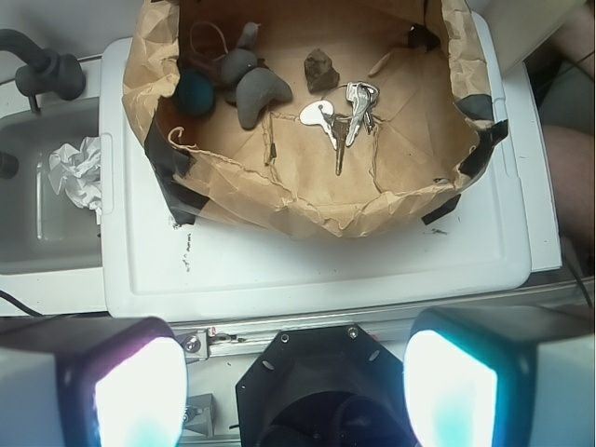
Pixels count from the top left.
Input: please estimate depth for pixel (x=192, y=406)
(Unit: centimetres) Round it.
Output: 27 centimetres
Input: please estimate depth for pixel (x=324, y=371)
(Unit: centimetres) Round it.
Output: 23 centimetres
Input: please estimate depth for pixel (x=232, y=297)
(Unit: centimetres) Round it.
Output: 28 centimetres
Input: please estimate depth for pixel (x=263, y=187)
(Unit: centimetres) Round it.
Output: 17 centimetres
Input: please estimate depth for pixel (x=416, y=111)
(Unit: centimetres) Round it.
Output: 29 centimetres
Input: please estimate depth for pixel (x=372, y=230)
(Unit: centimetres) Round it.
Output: 17 centimetres
